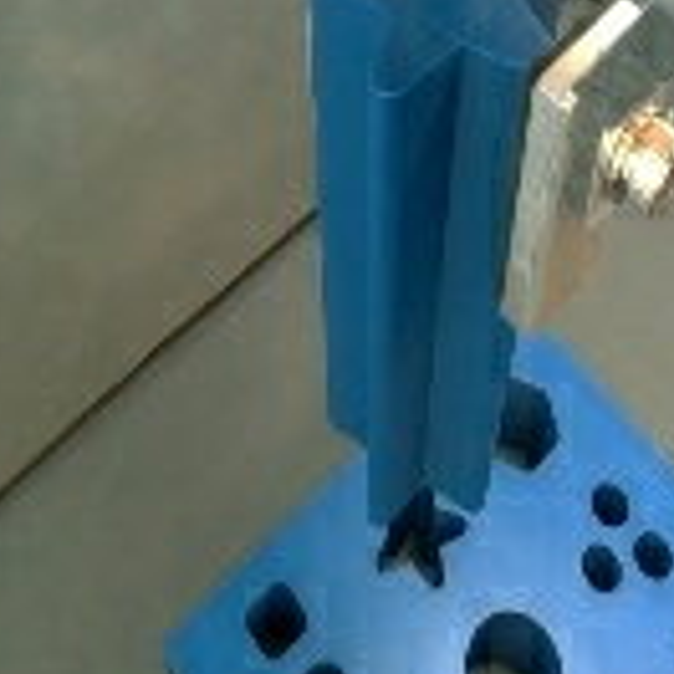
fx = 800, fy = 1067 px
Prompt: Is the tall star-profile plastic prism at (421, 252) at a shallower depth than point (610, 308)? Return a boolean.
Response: True

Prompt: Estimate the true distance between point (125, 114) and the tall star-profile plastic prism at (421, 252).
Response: Around 0.342 m.

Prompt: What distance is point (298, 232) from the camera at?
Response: Around 0.519 m.

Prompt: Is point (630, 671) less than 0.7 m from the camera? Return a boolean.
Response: True

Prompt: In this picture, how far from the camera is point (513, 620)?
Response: Around 0.358 m.

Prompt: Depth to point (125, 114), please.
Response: Around 0.444 m.

